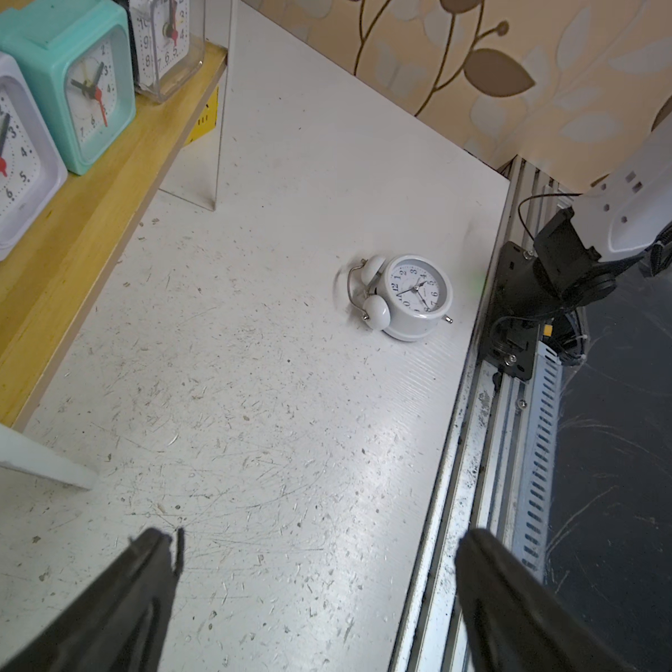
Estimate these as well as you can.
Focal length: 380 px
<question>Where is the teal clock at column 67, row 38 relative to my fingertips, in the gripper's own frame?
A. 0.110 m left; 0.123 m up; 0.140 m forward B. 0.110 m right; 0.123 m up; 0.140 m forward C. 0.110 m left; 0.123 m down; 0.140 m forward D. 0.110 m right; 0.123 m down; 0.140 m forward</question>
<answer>A. 0.110 m left; 0.123 m up; 0.140 m forward</answer>
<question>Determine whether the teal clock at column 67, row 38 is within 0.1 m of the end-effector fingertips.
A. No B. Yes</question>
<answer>A. No</answer>
